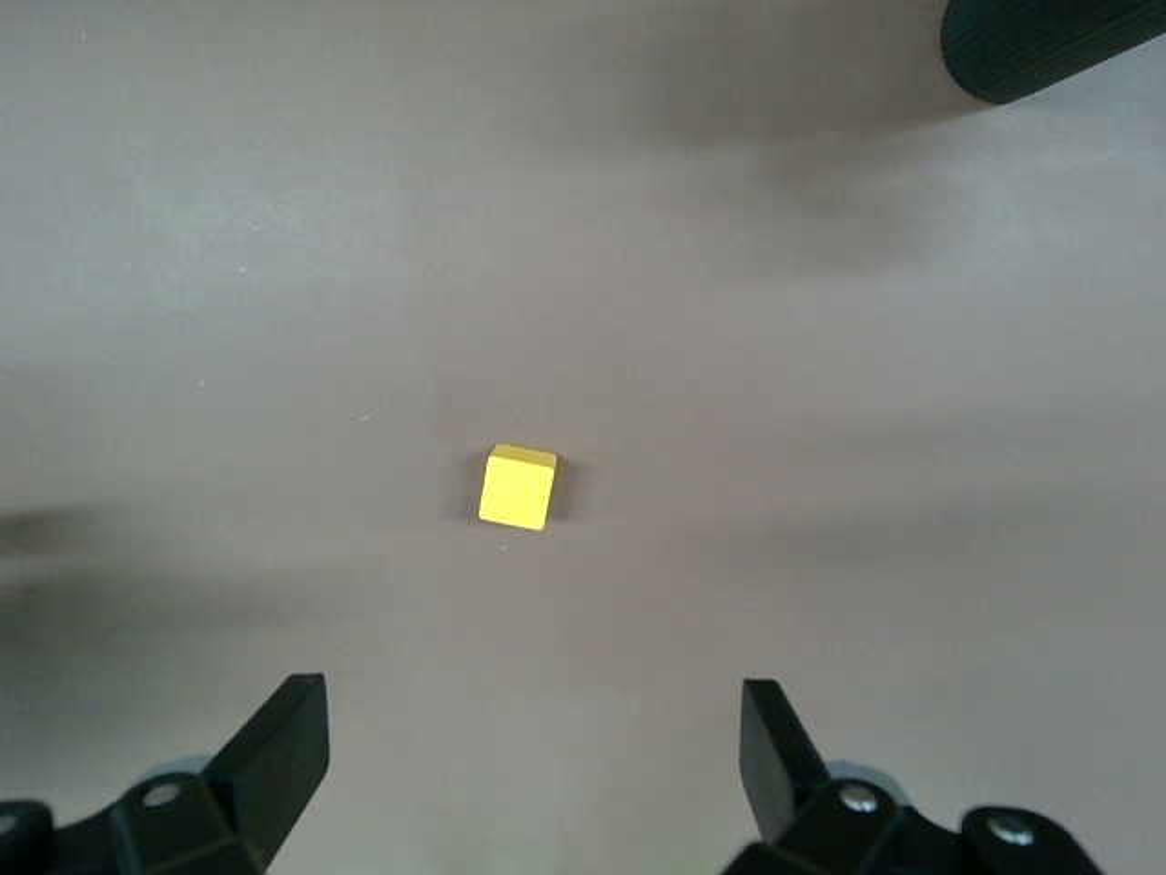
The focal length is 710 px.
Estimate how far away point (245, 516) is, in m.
0.580
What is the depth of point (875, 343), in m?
0.552
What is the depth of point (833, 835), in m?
0.097
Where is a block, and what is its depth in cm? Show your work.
Location: (516, 487)
Opposite edges: (509, 526), (525, 448)
Apparent size = √((525 - 509)² + (526 - 448)²) = 80 px
Real size ≈ 6.2 cm
Distance = focal length · real size / apparent size = 710 · 6.2 / 80 = 55.0 cm
